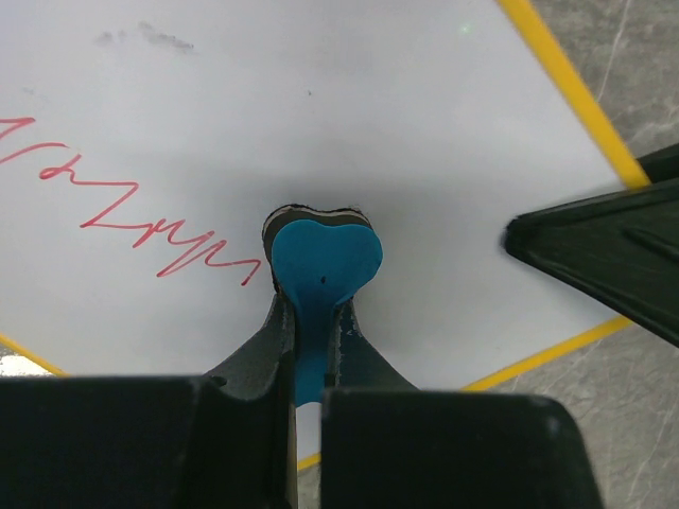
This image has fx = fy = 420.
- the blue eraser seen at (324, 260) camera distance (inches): 5.0
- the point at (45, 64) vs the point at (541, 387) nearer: point at (45, 64)
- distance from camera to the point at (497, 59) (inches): 4.6
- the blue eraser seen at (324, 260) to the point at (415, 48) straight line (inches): 2.6
